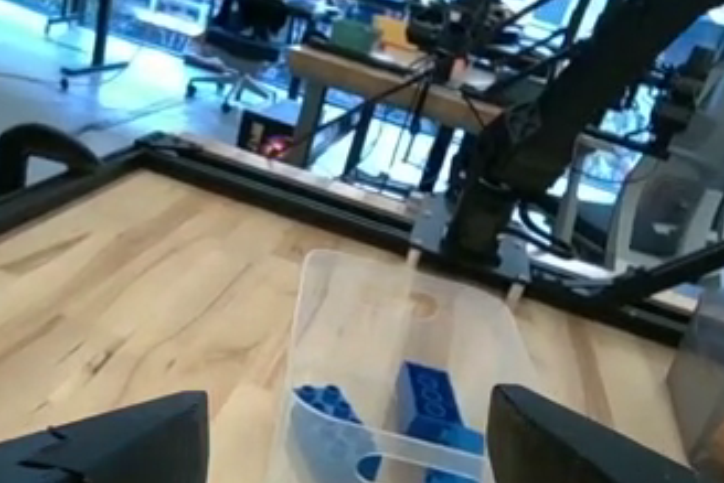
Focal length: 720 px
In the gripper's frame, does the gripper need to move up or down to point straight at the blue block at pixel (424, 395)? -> Down
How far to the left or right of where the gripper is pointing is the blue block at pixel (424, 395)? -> Right by 0.080m
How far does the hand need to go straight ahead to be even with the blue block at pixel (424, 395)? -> 0.313m
